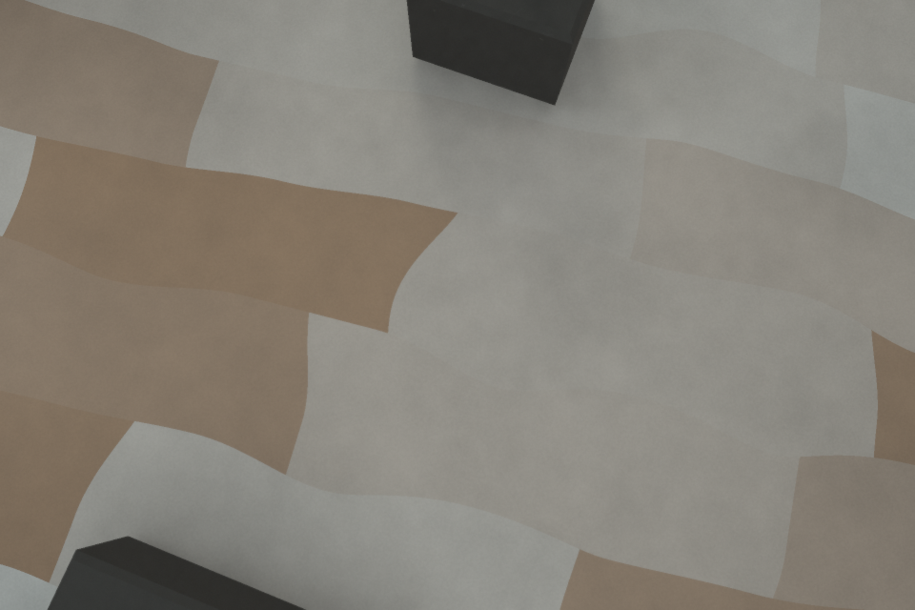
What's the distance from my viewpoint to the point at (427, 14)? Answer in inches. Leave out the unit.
8.6
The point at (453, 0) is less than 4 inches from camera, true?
No.
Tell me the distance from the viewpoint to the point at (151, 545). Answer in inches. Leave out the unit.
8.2
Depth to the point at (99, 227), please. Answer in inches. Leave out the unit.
9.2
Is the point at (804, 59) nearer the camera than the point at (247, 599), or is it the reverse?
point at (247, 599)
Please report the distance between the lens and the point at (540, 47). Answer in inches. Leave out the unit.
8.4
